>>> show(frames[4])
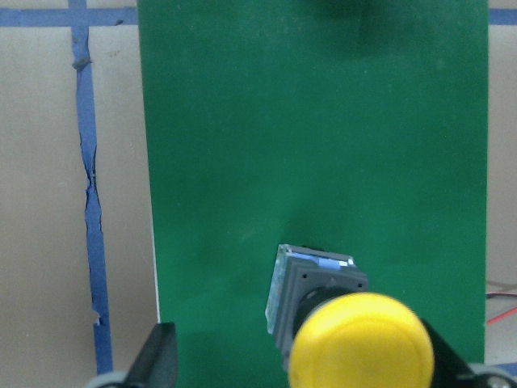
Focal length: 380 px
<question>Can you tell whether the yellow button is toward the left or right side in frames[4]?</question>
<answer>right</answer>
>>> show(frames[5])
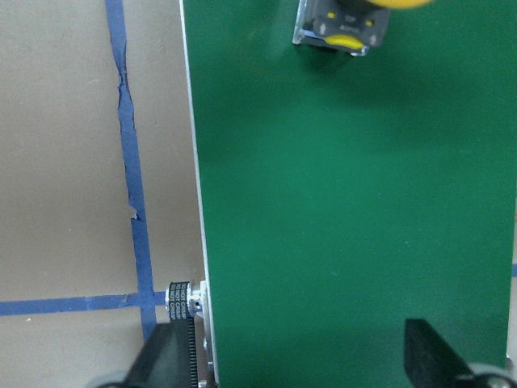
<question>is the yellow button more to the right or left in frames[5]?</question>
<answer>right</answer>
